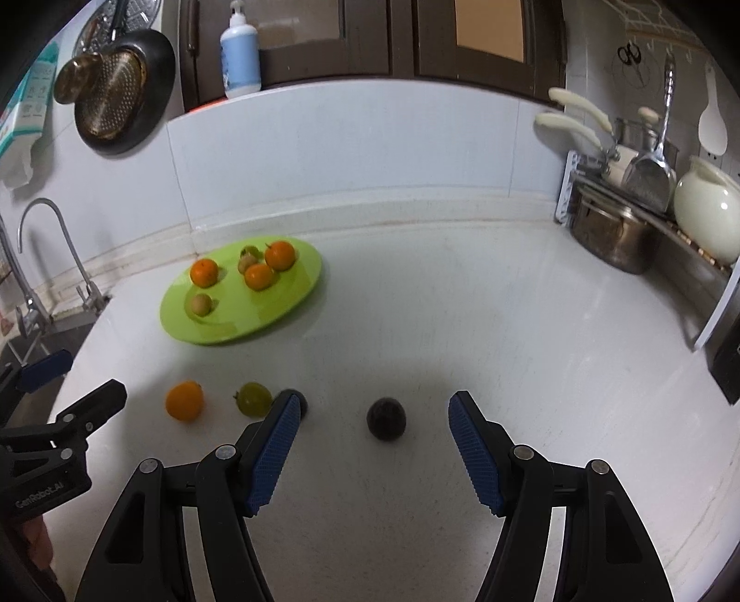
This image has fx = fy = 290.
Which side of the yellow-green fruit at (253, 397), right or left, should a spoon go if it must sit between the yellow-green fruit at (253, 397) and the dark round fruit at (386, 418) in the picture?

right

If this photo were flipped top-to-bottom, on which side of centre would the steel pot at (611, 232) be: left or right?

right

Would the yellow-green fruit at (253, 397) be in the half of this photo touching the neighbouring image if the neighbour went on the left?

yes

